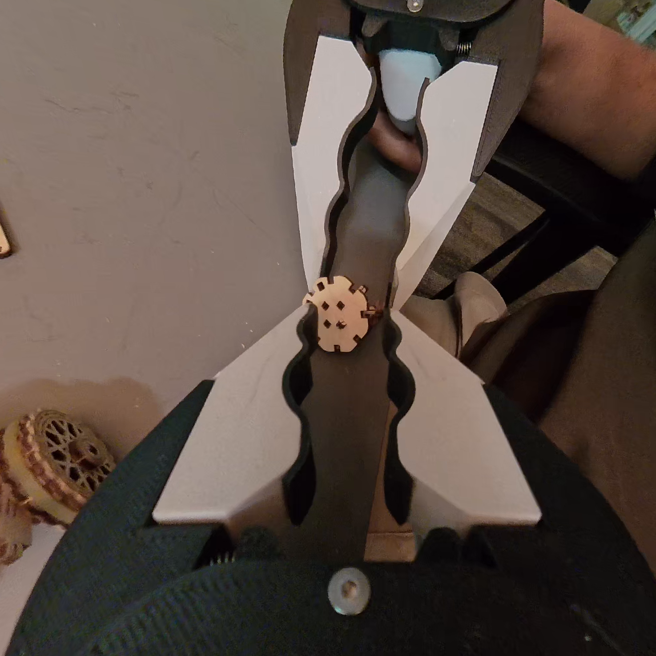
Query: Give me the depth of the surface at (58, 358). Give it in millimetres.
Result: 128
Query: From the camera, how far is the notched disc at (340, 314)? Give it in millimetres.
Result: 152
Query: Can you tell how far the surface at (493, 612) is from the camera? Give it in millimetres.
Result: 44
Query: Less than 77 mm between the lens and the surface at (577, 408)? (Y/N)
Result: N
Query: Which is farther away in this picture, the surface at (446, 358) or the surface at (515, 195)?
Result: surface at (515, 195)
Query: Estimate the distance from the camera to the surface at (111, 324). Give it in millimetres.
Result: 139
